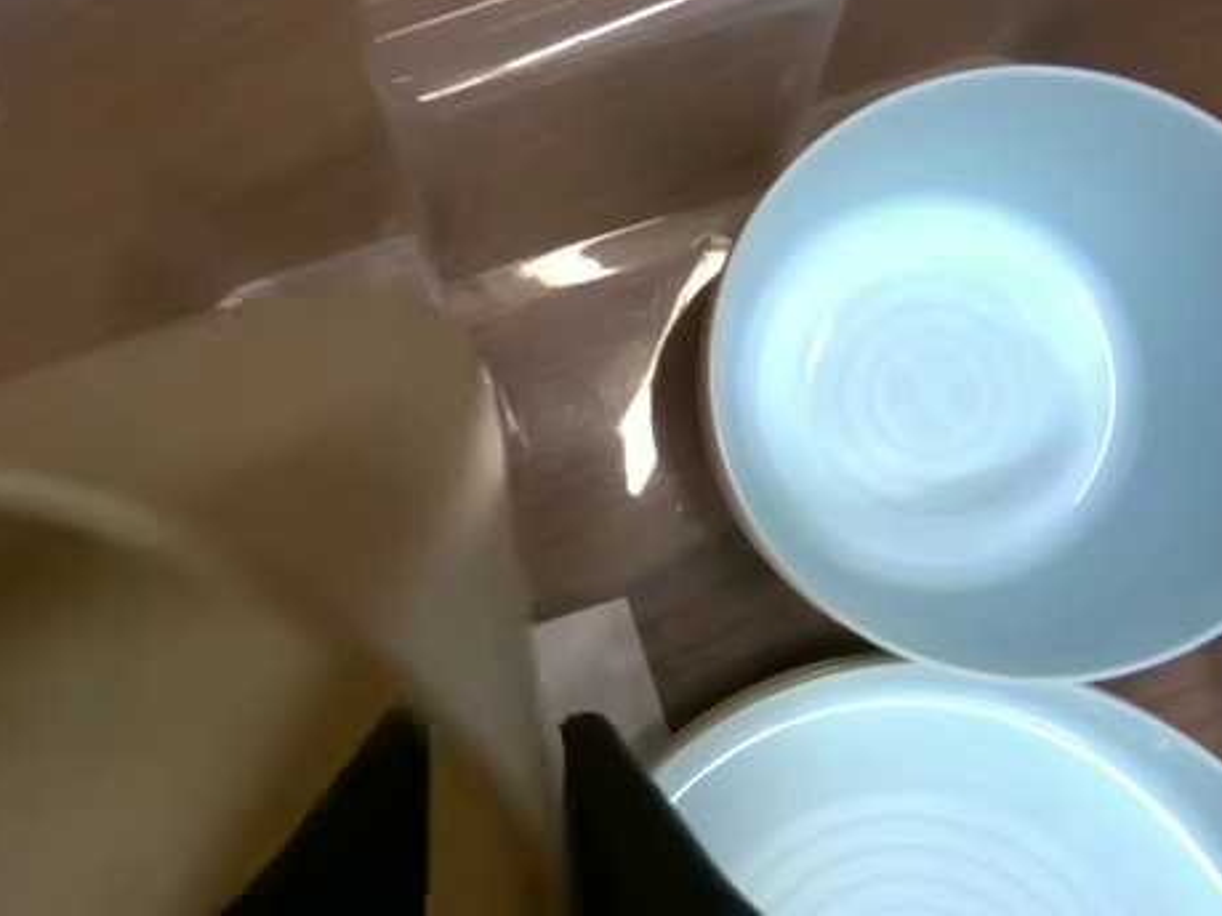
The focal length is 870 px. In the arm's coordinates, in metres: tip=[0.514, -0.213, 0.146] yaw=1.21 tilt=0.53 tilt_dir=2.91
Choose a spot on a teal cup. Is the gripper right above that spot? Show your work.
Teal cup: pixel (1026, 395)
Spot straight below the gripper: (538, 599)
Gap right in the picture: about 0.117 m
Gap up in the picture: about 0.053 m
Picture right, in the arm's axes = (cos(yaw), sin(yaw)) = (cos(1.21), sin(1.21)) = (0.353, 0.936)
Picture up, in the arm's axes = (-sin(yaw), cos(yaw)) = (-0.936, 0.353)
Move = gap right * picture right + gap up * picture up = 0.117 * (0.353, 0.936) + 0.053 * (-0.936, 0.353) = (-0.008, 0.128) m
Target = tip + move = (0.514, -0.213) + (-0.008, 0.128) = (0.506, -0.085) m
Length of the move = sqrt((-0.008)^2 + 0.128^2) = 0.128 m
Lined up (within 0.02 m)? 0.128 >= 0.02, so no
